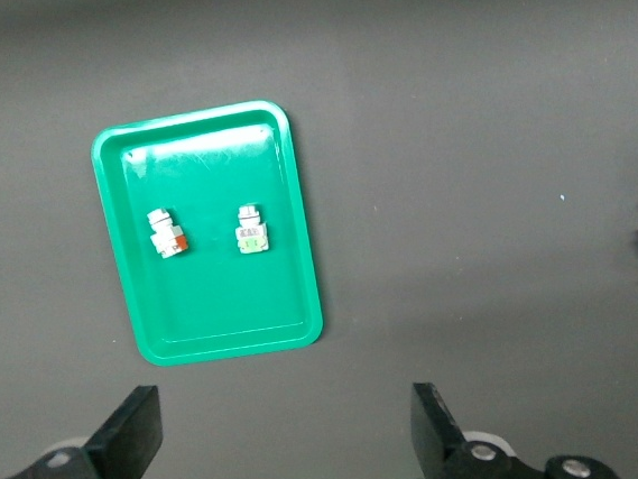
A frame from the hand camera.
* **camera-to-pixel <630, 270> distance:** 59.0 cm.
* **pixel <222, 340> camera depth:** 61.6 cm.
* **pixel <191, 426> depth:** 65.0 cm.
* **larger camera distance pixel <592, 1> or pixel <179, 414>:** Pixel <179, 414>.
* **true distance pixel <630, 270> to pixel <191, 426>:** 66.8 cm.
